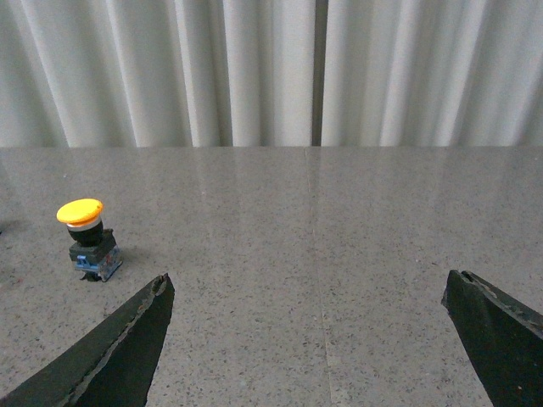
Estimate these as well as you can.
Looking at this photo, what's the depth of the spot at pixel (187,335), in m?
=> 0.280 metres.
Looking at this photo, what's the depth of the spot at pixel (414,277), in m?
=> 0.337 metres.
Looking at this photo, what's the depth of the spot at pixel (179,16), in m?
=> 0.568 metres.
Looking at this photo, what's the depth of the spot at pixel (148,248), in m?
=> 0.382 metres.
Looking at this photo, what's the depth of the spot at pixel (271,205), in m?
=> 0.462 metres.
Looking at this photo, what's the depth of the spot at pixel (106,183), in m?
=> 0.525 metres.
